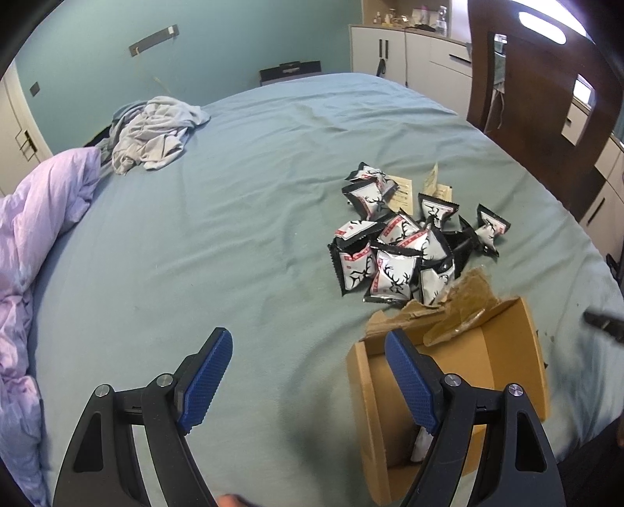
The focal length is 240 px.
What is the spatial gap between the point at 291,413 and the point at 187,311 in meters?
0.165

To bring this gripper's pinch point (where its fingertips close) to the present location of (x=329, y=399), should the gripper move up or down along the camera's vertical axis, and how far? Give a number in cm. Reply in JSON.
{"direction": "down", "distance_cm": 8.9}

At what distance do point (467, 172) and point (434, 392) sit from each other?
1.425 ft

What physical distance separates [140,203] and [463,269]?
0.561m

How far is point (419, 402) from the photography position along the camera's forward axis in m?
0.072

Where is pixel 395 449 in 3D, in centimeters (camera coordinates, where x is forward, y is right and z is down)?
(16.7, 8.0, 17.2)

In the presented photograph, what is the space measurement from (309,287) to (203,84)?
1653 millimetres

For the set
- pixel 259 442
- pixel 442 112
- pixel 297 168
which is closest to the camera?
pixel 259 442

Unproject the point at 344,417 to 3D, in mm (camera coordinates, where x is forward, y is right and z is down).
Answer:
(187, 32, 139)

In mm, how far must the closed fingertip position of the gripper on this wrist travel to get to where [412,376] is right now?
64

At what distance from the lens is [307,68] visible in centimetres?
121.5

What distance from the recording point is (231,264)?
286 millimetres

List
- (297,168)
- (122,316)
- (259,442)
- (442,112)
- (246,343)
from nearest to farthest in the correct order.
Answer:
(259,442) < (246,343) < (122,316) < (297,168) < (442,112)

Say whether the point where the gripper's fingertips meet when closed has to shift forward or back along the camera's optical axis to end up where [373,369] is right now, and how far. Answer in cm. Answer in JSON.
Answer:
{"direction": "forward", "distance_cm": 8.1}

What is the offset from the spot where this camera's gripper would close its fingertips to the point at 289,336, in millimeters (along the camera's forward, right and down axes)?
(103, -19, 36)

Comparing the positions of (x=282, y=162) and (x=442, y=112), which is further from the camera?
(x=442, y=112)

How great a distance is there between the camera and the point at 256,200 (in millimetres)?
342

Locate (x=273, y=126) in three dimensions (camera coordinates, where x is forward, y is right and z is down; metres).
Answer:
(0.474, -0.080, -0.313)

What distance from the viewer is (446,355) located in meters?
0.208

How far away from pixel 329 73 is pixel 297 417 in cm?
197.6

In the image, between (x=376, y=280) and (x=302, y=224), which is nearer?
(x=376, y=280)

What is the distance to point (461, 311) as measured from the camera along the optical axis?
0.506ft

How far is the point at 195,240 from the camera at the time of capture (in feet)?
1.025

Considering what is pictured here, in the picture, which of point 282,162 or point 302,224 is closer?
point 302,224

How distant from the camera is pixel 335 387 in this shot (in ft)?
0.667

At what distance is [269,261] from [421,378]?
23.0 centimetres

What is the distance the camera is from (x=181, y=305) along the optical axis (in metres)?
0.261
